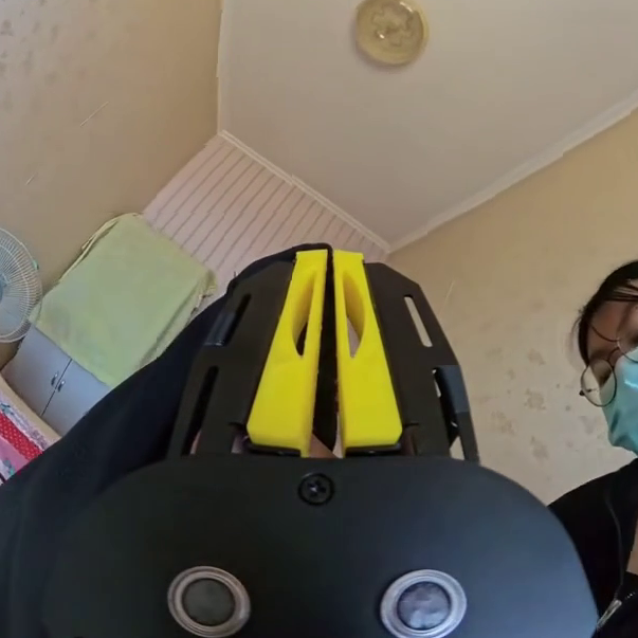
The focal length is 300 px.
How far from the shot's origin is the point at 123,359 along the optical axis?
1.90 meters

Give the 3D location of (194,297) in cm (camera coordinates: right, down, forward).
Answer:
(-98.8, -14.0, 225.8)

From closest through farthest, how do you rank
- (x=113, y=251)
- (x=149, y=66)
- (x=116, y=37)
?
1. (x=116, y=37)
2. (x=149, y=66)
3. (x=113, y=251)

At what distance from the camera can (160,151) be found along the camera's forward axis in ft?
6.28

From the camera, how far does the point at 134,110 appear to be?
131.9 centimetres

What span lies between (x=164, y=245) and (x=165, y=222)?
37.9 cm

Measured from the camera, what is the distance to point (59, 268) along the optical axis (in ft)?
5.43

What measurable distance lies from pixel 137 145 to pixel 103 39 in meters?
0.92

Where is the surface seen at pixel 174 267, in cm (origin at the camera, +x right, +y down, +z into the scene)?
(-115.1, -37.1, 218.8)

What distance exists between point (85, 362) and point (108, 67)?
1868mm

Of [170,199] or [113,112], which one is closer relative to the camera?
[113,112]

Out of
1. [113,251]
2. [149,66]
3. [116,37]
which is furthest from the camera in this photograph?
[113,251]

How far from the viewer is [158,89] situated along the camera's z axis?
1.34 m

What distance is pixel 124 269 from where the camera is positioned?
196.6 cm

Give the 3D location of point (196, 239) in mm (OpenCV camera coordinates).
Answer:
(-1123, -683, 2517)

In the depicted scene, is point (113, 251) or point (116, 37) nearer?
point (116, 37)

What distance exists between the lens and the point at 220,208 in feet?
8.59

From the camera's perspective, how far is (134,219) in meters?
2.08

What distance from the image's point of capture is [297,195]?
9.700 feet

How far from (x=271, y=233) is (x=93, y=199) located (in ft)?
5.39

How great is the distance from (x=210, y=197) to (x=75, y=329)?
5.496 feet

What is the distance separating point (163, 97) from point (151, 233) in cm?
107.0

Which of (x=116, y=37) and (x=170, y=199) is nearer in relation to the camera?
(x=116, y=37)
